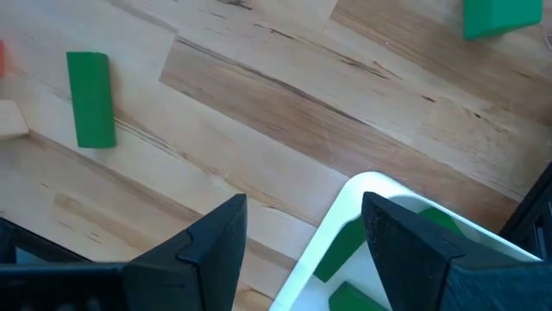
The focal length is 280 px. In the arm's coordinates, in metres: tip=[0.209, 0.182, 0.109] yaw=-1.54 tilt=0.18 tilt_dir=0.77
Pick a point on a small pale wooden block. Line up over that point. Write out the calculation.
Small pale wooden block: at (14, 129)
Going straight down, the gripper lands at: (312, 145)
Error right in the image ~ -0.249 m
Error up in the image ~ 0.013 m
Image right, in the arm's axes = (cos(yaw), sin(yaw)) = (cos(-1.54), sin(-1.54)) = (0.031, -1.000)
Image up, in the arm's axes = (-sin(yaw), cos(yaw)) = (1.000, 0.031)
Move = error right * image right + error up * image up = -0.249 * (0.031, -1.000) + 0.013 * (1.000, 0.031) = (0.005, 0.249) m
Target = tip + move = (0.209, 0.182) + (0.005, 0.249) = (0.214, 0.431) m
Distance to move = sqrt(0.005**2 + 0.249**2) = 0.249 m
Lined up to begin with (within 0.02 m)? 0.249 >= 0.02, so no
